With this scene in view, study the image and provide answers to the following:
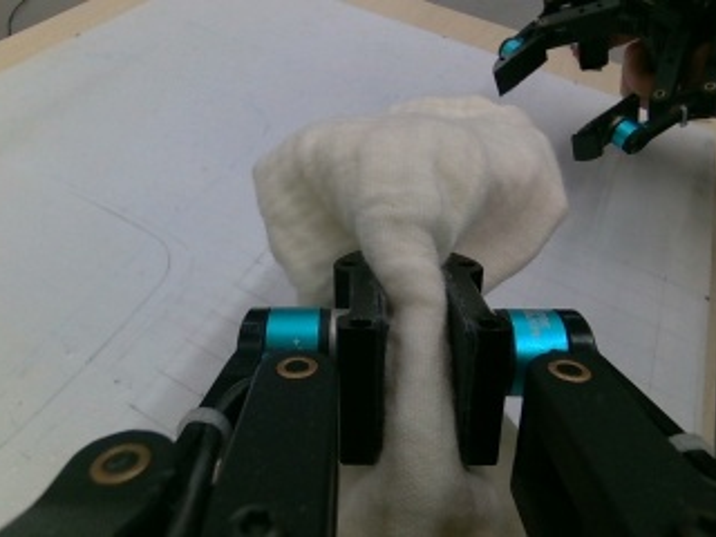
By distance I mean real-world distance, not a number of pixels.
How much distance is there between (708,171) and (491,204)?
33.6 centimetres

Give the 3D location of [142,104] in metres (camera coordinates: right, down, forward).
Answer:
(-0.156, -0.119, 0.349)

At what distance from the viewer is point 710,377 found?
10.15 inches

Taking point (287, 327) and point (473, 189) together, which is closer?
point (287, 327)

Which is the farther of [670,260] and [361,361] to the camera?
[670,260]

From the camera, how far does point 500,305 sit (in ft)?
0.894

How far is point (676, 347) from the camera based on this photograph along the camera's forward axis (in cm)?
26.7

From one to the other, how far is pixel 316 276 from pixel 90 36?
0.387 metres

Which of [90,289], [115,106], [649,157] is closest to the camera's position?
[90,289]

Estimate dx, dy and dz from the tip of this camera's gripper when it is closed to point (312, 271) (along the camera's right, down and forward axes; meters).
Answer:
(-0.022, -0.006, 0.023)

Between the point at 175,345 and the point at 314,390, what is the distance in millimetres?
192

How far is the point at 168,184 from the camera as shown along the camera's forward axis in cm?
30.3

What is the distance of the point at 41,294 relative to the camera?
0.246 m

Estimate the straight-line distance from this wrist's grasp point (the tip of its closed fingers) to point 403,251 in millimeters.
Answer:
20

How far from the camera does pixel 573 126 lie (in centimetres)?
38.8

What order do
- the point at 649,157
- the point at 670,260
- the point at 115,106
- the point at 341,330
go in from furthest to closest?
the point at 649,157 > the point at 115,106 > the point at 670,260 > the point at 341,330

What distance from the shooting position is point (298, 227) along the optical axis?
13.5 cm

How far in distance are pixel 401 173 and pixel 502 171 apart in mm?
39

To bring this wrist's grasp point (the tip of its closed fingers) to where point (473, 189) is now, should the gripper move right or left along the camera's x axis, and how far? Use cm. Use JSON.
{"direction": "right", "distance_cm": 1.9}

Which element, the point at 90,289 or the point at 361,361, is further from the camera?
the point at 90,289

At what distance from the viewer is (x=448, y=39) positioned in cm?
45.7

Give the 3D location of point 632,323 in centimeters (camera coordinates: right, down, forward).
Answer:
(15.5, 3.1, 27.4)

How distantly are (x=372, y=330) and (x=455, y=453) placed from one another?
27mm

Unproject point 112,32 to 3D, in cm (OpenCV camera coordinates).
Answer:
(-20.6, -19.8, 40.3)

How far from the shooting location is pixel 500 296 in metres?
0.276

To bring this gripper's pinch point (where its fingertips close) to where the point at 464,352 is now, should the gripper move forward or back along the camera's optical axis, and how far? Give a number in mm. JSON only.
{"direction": "back", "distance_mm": 31}

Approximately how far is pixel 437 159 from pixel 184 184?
9.05 inches
